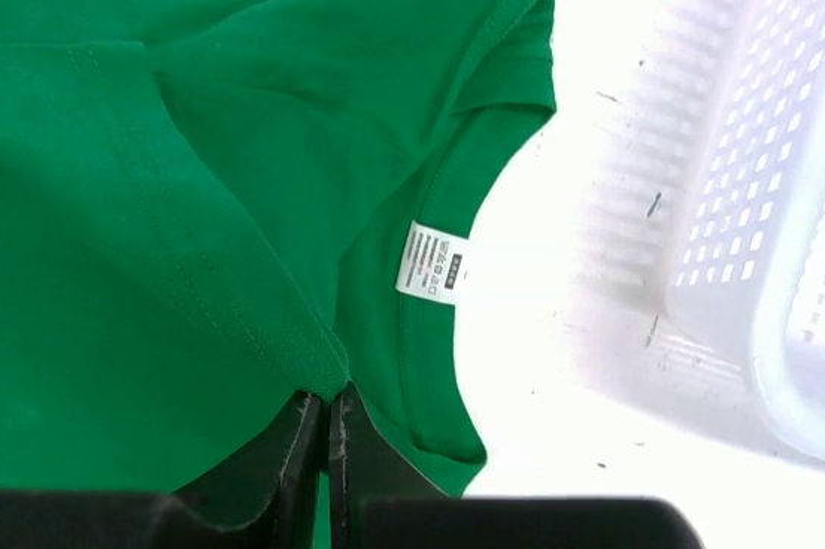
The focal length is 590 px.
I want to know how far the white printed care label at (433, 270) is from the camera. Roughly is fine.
25 centimetres from the camera.

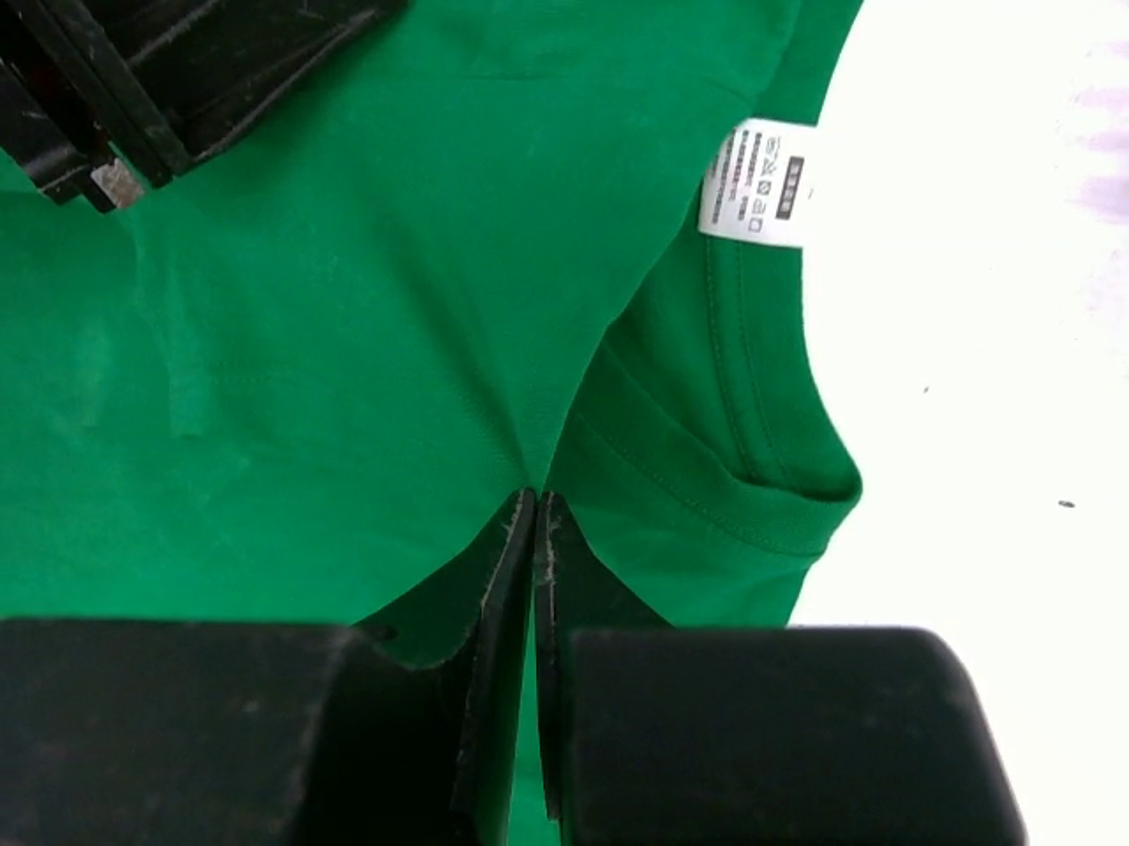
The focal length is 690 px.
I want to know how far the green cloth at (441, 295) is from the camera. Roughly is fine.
19 centimetres from the camera.

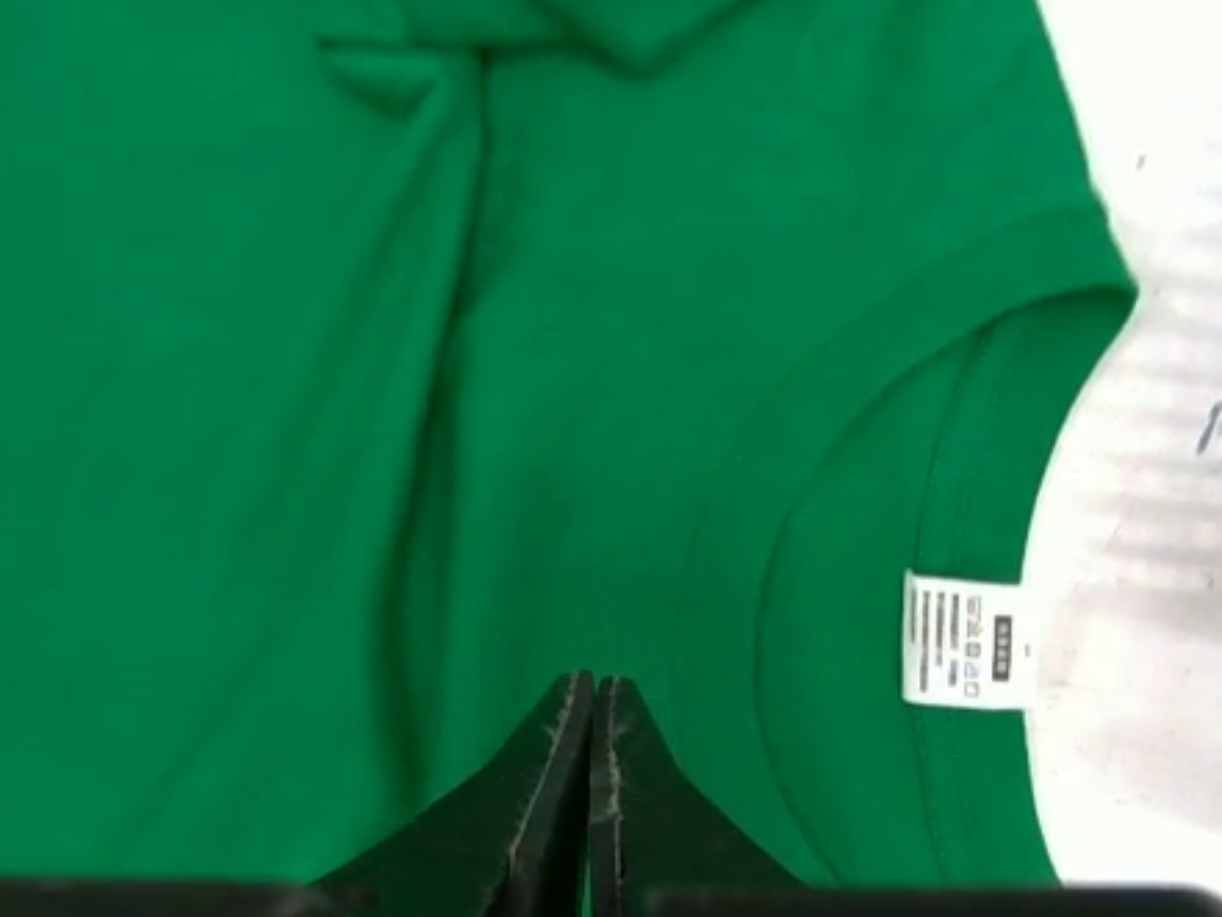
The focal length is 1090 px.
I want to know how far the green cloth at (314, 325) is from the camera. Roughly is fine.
26 centimetres from the camera.

